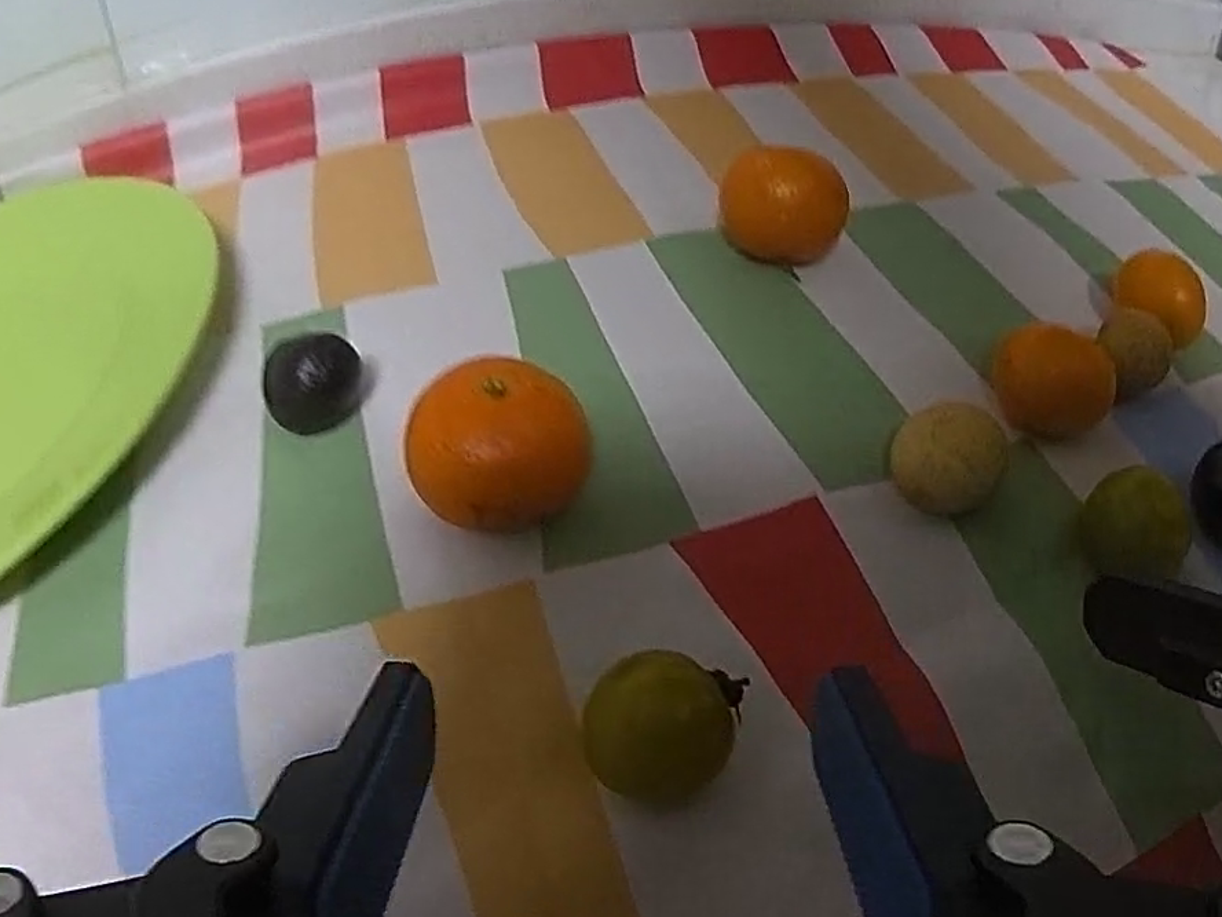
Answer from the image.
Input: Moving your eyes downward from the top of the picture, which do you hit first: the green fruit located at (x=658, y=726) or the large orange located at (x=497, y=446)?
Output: the large orange
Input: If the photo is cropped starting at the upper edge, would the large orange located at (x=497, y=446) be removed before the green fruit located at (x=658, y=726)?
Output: yes
